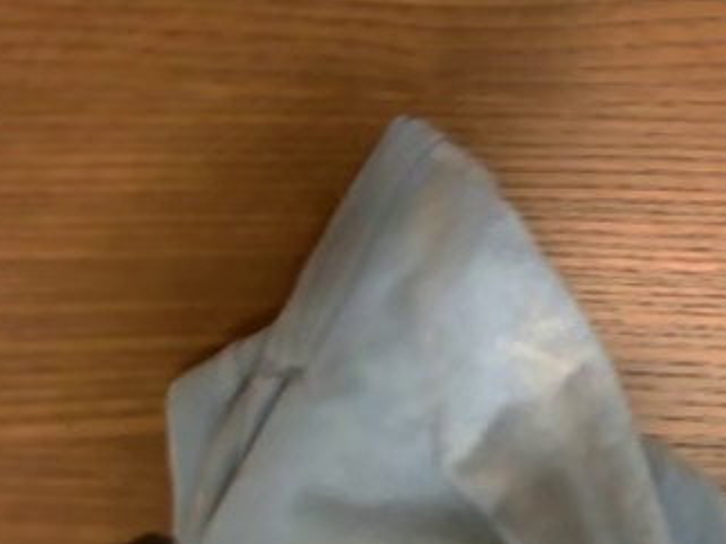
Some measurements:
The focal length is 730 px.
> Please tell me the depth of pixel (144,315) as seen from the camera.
19.5 cm
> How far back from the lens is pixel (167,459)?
19.3 cm
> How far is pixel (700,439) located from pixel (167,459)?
13.4 cm
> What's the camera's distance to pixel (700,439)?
16.8 cm
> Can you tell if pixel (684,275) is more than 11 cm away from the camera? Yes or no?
Yes
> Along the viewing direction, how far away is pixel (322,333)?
16.9 cm
